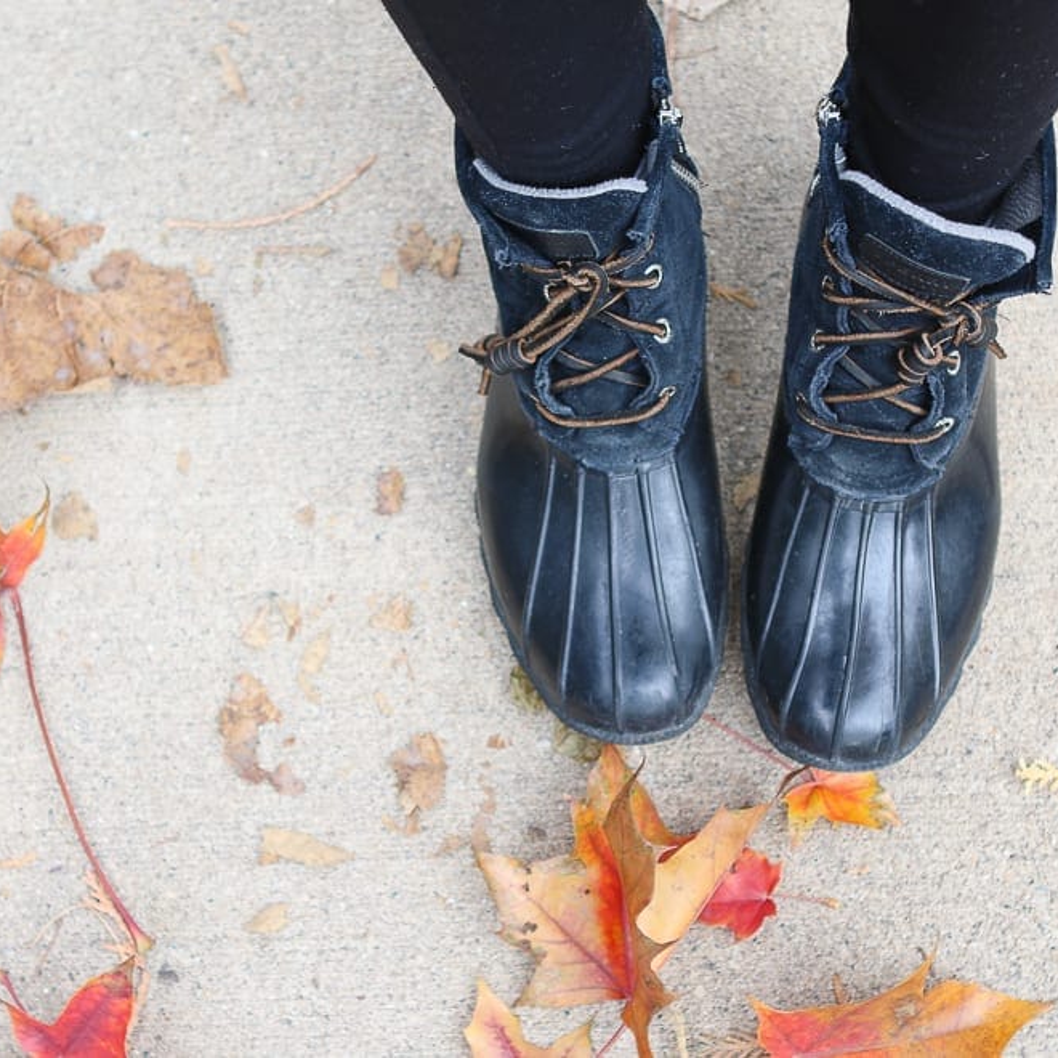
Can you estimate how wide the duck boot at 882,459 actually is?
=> I'd put it at 9.2cm.
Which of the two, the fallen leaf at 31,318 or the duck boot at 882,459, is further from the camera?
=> The fallen leaf is further.
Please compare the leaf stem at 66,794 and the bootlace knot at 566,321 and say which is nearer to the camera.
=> The bootlace knot is nearer the lens.
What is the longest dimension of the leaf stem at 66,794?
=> That's around 16.3cm.
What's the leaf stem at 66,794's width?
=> 0.3cm, roughly.
